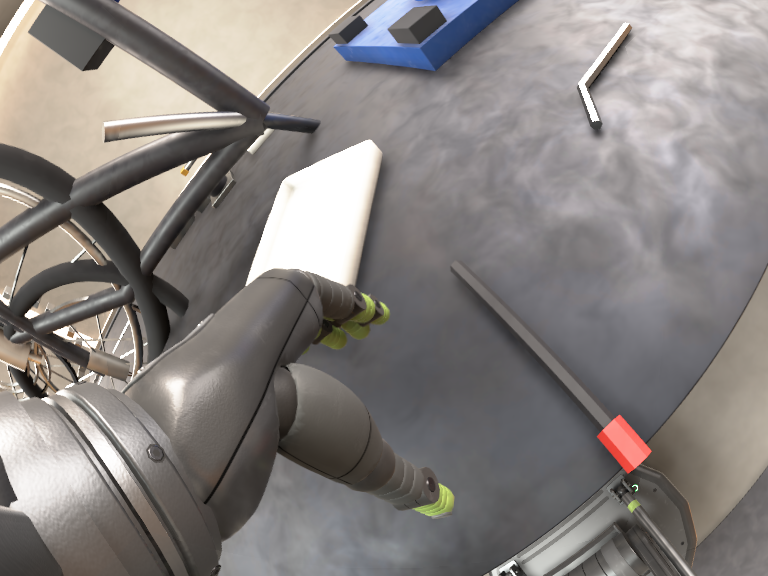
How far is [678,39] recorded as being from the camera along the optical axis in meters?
0.296

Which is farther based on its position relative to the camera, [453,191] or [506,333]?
[453,191]

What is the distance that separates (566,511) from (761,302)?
1.129 m

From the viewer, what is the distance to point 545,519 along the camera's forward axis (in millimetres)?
224

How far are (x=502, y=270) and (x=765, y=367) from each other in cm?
106.4

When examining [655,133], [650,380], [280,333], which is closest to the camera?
[280,333]

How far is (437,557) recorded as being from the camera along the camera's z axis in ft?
0.840

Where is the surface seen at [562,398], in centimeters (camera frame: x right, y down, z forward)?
(14.8, 9.2, 26.2)

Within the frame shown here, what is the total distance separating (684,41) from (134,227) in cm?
674.8

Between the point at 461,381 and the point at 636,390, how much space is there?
0.160 metres

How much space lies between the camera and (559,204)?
33.4cm

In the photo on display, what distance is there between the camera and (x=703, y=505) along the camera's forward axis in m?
0.572

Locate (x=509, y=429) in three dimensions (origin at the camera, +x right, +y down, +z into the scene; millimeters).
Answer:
(108, 121, 277)

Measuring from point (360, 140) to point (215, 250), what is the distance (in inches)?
17.88

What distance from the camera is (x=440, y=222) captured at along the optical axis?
1.379 ft

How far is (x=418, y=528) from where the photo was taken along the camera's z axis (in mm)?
280

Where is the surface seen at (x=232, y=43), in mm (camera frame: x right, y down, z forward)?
(-2309, -3727, 4212)

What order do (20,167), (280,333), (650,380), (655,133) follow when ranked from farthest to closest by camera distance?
1. (20,167)
2. (655,133)
3. (650,380)
4. (280,333)

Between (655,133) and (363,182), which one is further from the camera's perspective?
(363,182)

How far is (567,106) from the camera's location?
0.374 metres

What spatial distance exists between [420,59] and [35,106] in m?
6.287

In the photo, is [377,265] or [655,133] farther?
[377,265]

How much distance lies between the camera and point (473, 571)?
0.233m
